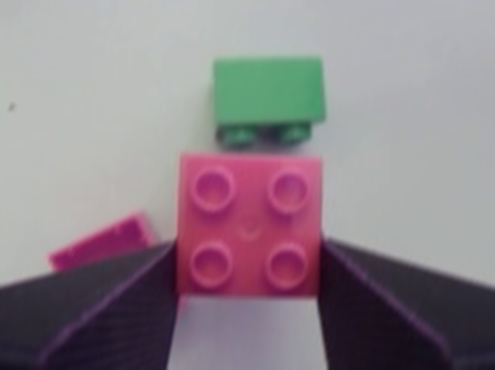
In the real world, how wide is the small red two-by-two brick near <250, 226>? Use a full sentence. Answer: The real width of the small red two-by-two brick near <250, 226> is roughly 31 millimetres.
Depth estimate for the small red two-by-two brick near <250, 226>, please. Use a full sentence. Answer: The estimated depth of the small red two-by-two brick near <250, 226> from the camera is 105 millimetres.
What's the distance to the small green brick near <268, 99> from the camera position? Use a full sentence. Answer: From the lens, the small green brick near <268, 99> is about 139 millimetres away.
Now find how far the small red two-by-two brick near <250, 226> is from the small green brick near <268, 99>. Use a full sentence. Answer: The 3D distance between the small green brick near <268, 99> and the small red two-by-two brick near <250, 226> comes to 44 millimetres.
